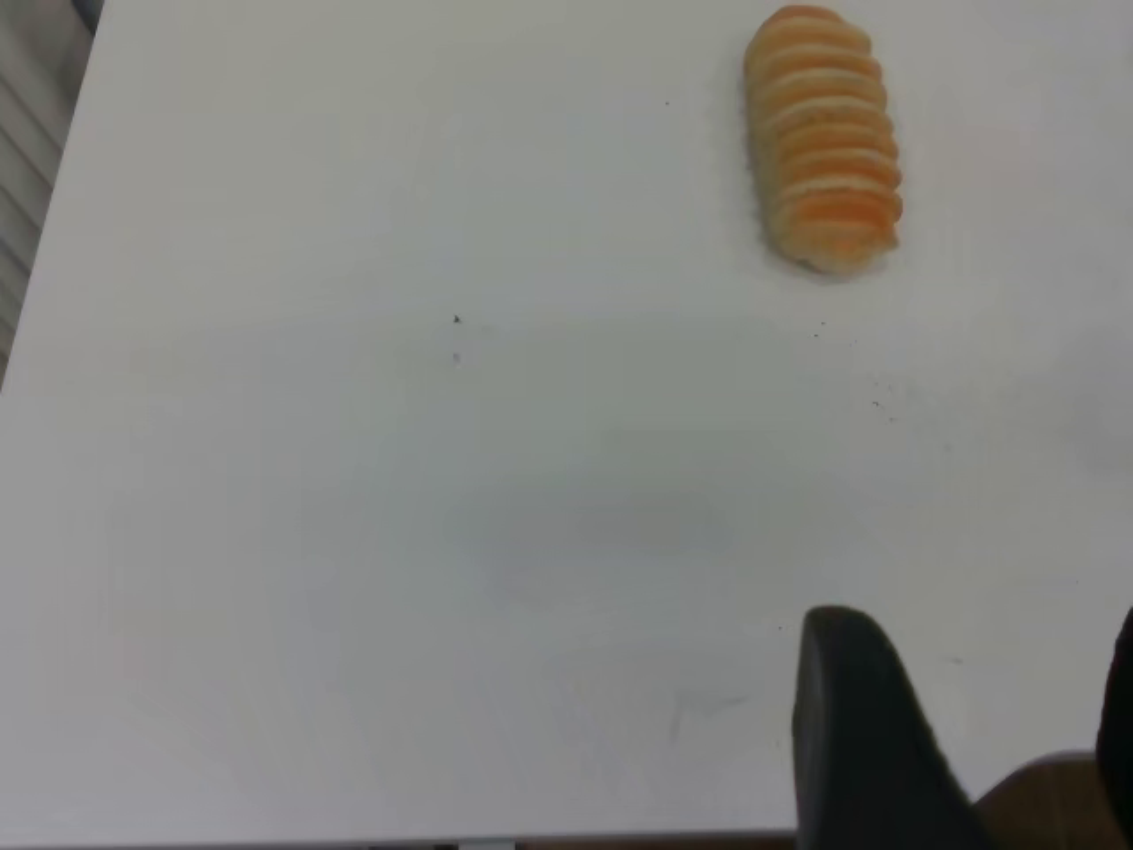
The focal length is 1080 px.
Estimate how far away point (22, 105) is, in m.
0.802
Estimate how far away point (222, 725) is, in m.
0.429
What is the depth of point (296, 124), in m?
0.568
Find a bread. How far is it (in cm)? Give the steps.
Location: (824, 149)
Edge pixels: (753, 150), (891, 127)
Span in the image = sqrt((891 - 753)**2 + (150 - 127)**2) = 140 px
Physical span ~ 6.4 cm
Depth = focal length * physical span / span in the image = 1080 * 6.4 / 140 = 49.4 cm
